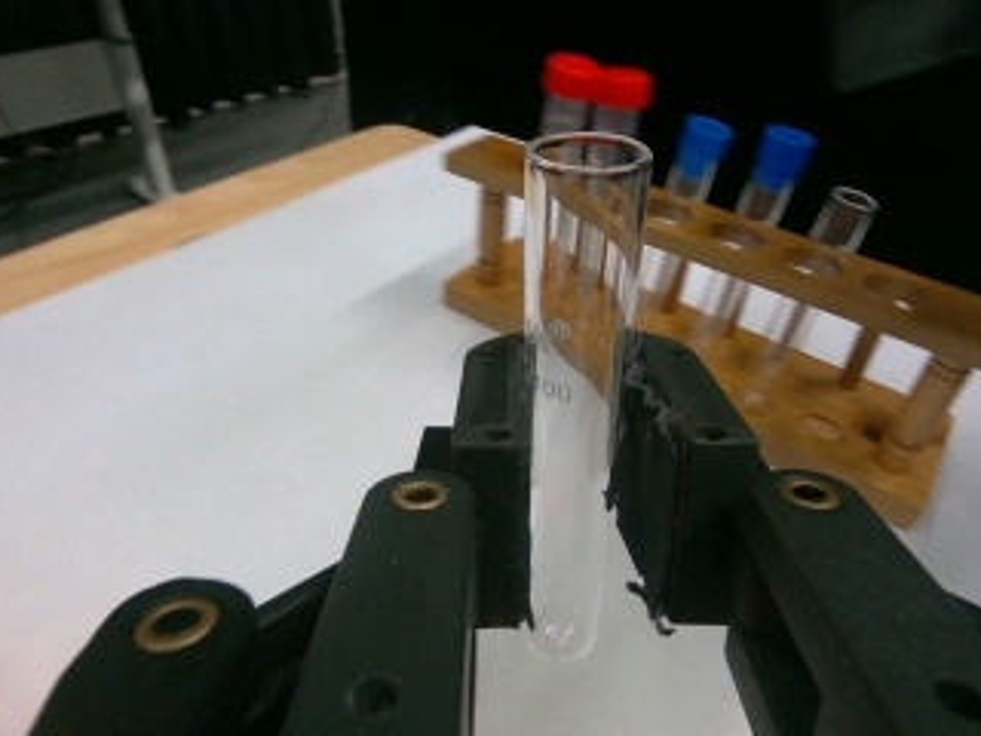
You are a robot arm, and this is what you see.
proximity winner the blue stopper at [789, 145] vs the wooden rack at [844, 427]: blue stopper
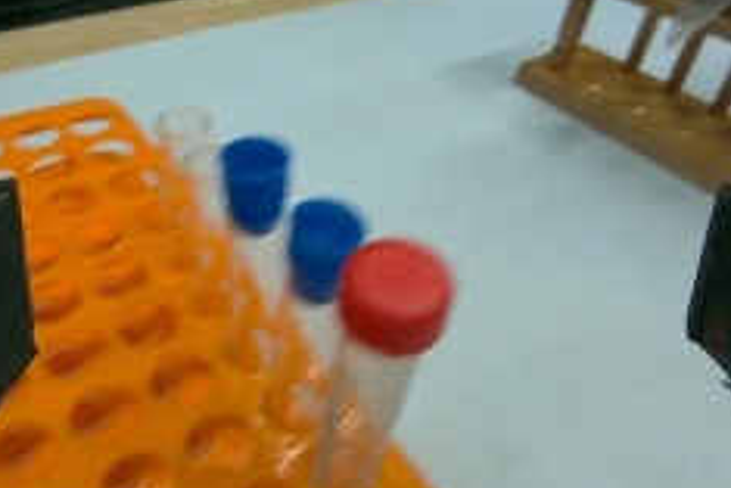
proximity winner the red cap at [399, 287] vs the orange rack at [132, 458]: red cap
